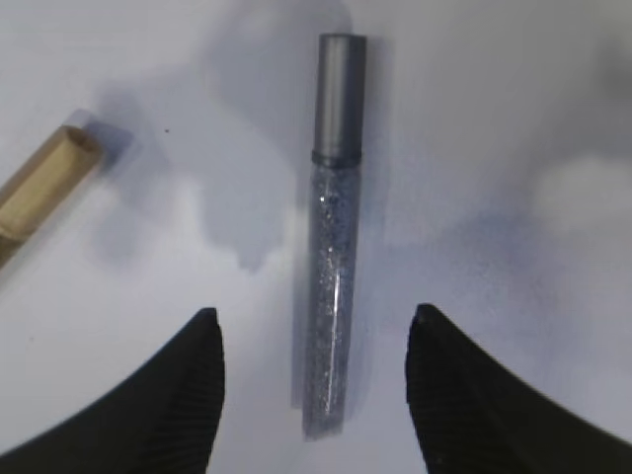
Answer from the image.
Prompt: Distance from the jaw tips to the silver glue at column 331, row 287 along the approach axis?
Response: 2.0cm

